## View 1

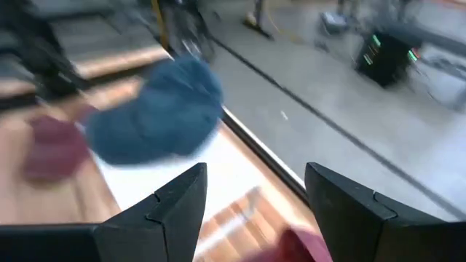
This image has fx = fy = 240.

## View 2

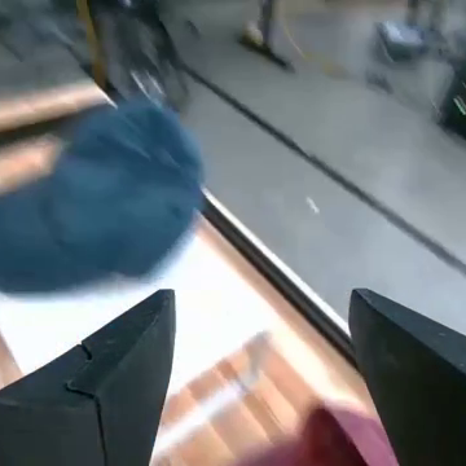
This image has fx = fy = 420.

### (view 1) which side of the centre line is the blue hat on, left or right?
Left.

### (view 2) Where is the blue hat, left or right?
Left.

